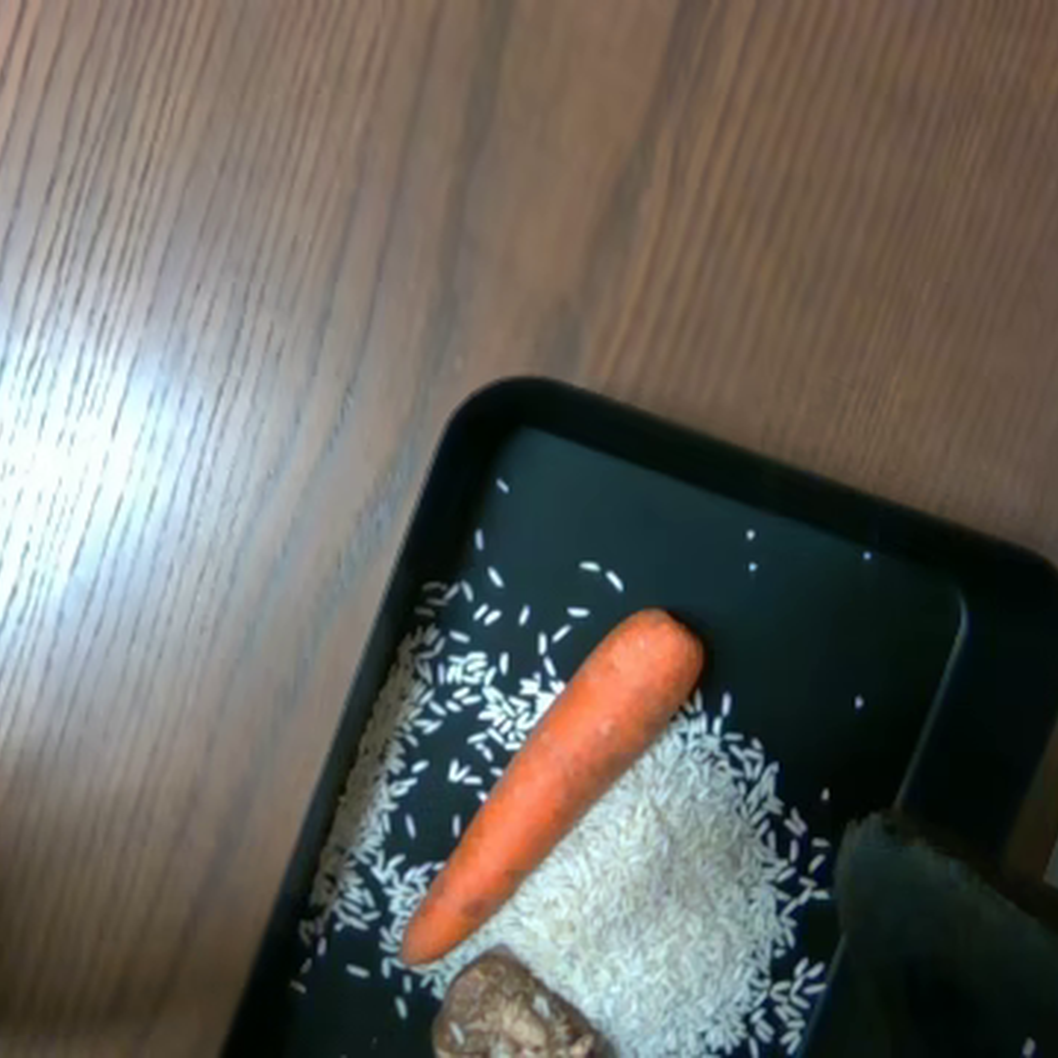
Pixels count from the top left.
width of the carrot - 0.027m
the carrot actual length - 0.136m
the carrot z distance from camera - 0.278m
